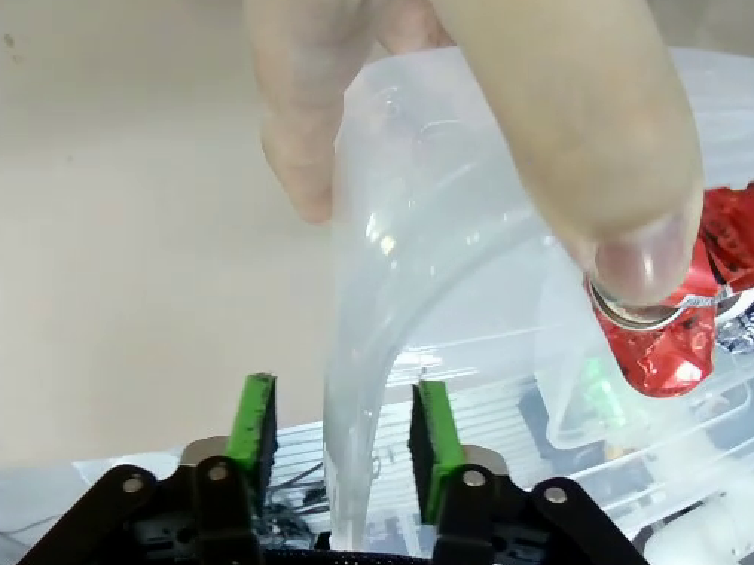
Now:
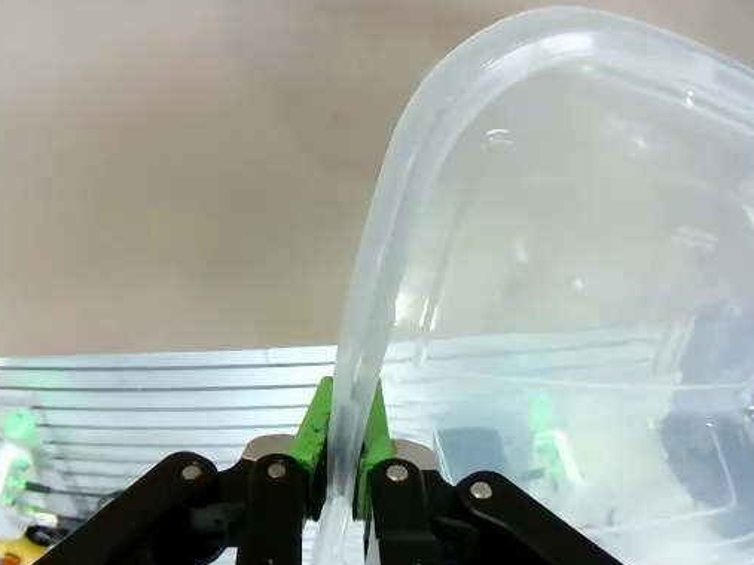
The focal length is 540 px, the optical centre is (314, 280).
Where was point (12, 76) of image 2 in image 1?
[281, 279]
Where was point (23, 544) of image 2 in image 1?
hidden
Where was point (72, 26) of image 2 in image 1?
[331, 245]
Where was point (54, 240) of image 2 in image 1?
[309, 366]
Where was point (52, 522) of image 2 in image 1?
hidden
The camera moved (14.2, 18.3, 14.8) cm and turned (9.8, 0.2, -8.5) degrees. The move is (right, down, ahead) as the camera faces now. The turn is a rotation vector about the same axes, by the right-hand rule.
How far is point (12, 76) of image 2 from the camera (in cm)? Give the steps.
Same point in image 1: (281, 279)
Lens distortion: too large to triangulate
Depth ≈ 26.1 cm
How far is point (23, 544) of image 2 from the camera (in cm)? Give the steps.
Same point in image 1: hidden, so can't triangulate
Depth ≈ 66.7 cm
